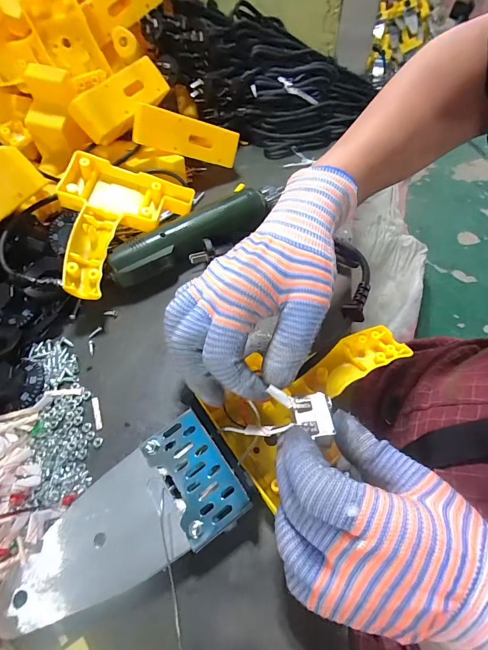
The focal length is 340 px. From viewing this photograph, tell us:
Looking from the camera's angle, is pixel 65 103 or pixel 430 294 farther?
pixel 430 294

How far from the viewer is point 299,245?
0.667ft

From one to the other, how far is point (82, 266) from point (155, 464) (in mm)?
201

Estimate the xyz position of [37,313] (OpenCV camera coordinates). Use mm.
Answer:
(-200, -12, 332)

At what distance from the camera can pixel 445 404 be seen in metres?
0.32

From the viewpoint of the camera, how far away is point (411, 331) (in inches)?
41.13

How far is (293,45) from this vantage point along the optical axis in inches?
20.12

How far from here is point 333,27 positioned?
550 millimetres

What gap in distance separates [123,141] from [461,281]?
134.0 centimetres

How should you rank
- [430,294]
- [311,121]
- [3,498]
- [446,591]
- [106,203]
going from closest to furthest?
[446,591] < [3,498] < [106,203] < [311,121] < [430,294]

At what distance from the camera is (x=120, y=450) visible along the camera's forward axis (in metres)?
0.26

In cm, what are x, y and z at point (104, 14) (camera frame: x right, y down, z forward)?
(-17.5, -39.1, 43.1)

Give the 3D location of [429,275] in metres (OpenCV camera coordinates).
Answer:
(0.734, -0.197, 1.359)

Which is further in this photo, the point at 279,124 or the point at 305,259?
the point at 279,124

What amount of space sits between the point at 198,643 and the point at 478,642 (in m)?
0.14

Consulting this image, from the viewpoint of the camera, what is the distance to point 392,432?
37.6 centimetres

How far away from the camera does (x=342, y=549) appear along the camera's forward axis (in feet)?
0.53

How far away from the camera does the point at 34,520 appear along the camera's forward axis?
0.23 meters

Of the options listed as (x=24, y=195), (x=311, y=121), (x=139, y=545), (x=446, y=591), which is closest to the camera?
(x=446, y=591)

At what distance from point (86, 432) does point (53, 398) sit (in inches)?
1.73

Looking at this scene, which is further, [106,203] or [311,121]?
[311,121]

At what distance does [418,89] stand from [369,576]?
0.988 ft

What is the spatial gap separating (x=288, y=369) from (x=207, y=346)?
0.05m
